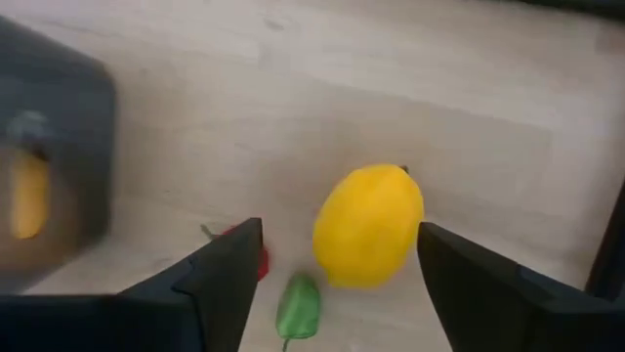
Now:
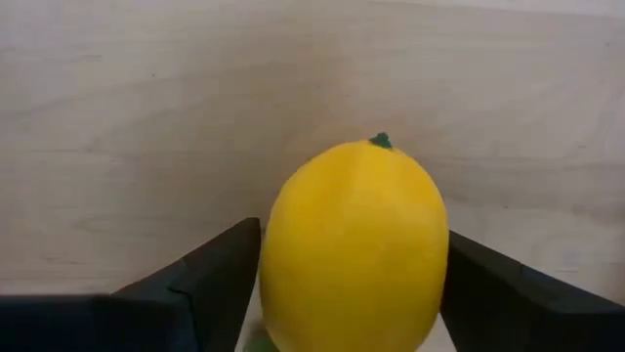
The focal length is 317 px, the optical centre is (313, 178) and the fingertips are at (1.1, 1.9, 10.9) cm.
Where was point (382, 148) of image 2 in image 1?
[404, 171]
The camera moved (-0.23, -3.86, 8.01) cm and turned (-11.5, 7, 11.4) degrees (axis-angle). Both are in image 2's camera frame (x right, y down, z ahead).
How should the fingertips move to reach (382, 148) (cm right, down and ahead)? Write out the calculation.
In image 1: (404, 171)
Lens distortion: small
With the camera's turn undone = (404, 171) rotated by (11.5, -7, -11.4) degrees = (356, 93)
Disparity in y = 93 - 148 = -55 px
Pixels from centre = 93 - 178 = -85 px
Depth = (focal length * move down - pixels from centre * move ahead) / disparity = (317 * (-3.86) - (-85) * 8.01) / (-55) = (-1223.62 - (-680.85)) / (-55) = -542.77 / (-55) = 9.9 cm
Right of the camera = (x - centre x) * depth / focal length = (382 - 313) * 9.9 / 317 = 2.2 cm
Down from the camera = (y - centre y) * depth / focal length = (148 - 178) * 9.9 / 317 = -0.9 cm
Offset = (right, down, depth) - fingertips = (2.2, -0.9, 9.9) - (1.1, 1.9, 10.9) = (1.1, -2.8, -1.0) cm
If I closed now, would that point be between the fingertips? no
